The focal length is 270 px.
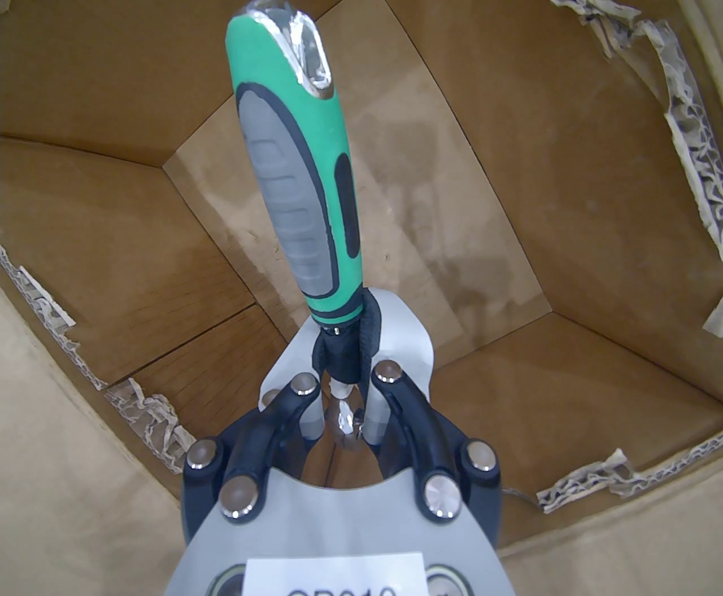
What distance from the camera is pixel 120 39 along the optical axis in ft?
0.384

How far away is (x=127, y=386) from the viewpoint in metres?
0.126

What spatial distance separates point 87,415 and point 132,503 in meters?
0.046

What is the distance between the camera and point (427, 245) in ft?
0.747

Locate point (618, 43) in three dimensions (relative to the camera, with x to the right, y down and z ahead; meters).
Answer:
(0.072, -0.069, 0.064)

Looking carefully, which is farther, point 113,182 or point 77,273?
point 113,182

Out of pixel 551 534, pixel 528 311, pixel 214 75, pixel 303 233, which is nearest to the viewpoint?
pixel 303 233

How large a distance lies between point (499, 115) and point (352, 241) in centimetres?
12.8

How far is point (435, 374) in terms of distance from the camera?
0.837ft

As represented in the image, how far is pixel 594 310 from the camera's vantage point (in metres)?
0.158

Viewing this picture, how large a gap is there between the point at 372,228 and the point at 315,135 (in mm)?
171

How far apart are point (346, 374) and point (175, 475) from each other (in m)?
0.101

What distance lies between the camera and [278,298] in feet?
0.824

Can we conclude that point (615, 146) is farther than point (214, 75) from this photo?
No

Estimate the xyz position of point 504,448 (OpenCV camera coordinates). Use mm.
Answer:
(82, 84, 146)

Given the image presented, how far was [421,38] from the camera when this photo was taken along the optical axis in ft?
0.545

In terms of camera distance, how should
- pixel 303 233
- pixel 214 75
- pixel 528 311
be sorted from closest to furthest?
pixel 303 233, pixel 214 75, pixel 528 311

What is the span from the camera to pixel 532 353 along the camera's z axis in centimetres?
19.8

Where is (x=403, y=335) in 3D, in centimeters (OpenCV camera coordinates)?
(1.7, 1.5, 9.7)

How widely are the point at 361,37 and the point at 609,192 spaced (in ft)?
0.638

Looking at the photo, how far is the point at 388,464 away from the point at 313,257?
0.213 ft

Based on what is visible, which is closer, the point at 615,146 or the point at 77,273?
the point at 615,146

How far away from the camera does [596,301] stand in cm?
15.1
